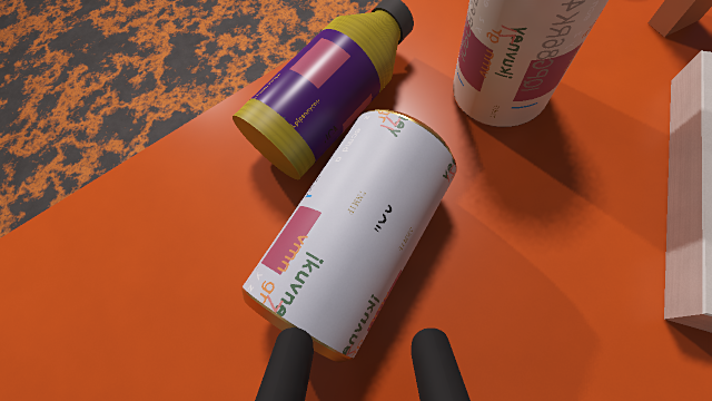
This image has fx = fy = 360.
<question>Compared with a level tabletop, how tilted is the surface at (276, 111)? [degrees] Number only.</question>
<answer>13</answer>
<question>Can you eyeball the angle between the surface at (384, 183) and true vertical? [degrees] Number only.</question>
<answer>75</answer>
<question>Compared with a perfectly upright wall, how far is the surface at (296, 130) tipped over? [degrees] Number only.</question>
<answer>45</answer>
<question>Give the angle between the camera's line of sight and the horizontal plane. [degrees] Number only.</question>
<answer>66</answer>
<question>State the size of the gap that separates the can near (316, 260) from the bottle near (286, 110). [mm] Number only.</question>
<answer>12</answer>
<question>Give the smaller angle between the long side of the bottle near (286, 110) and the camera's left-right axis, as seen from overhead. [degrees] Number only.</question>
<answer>50</answer>
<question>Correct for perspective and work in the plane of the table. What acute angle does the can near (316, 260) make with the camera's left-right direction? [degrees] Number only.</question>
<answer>59</answer>
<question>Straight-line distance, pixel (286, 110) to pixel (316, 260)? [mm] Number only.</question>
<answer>95</answer>
